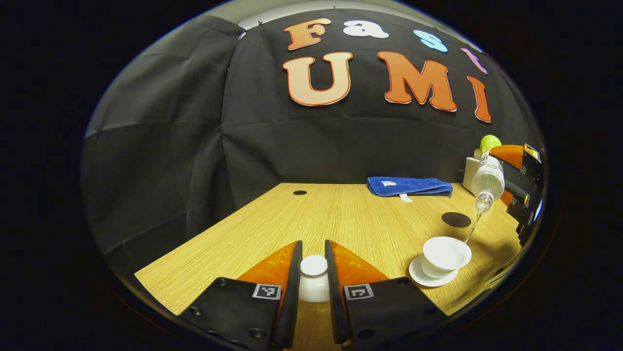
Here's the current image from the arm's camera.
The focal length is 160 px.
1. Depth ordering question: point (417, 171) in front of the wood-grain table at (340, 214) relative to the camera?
No
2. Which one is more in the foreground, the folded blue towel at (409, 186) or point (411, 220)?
Point (411, 220)
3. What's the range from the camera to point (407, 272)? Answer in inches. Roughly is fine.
6 inches
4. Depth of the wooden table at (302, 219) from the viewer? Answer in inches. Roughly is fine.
15 inches
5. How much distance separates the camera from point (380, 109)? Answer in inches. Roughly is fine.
22 inches
